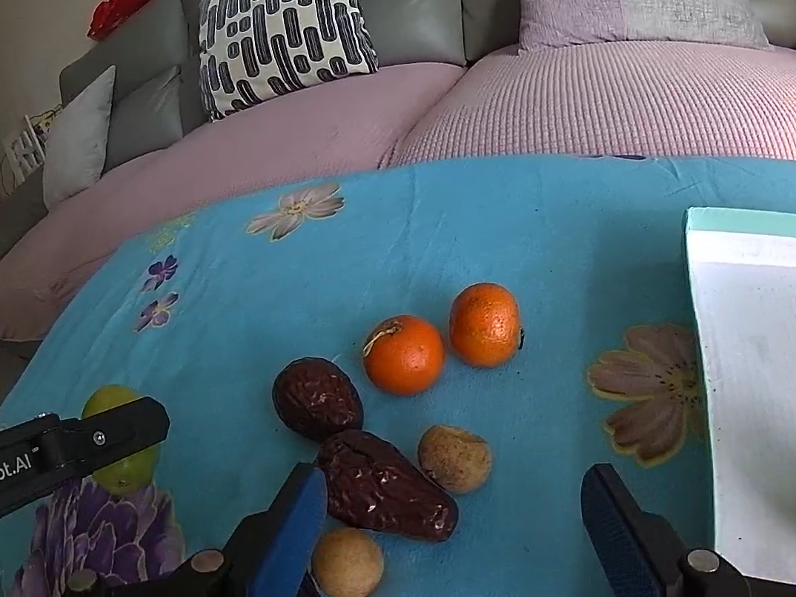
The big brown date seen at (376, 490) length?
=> 5.2cm
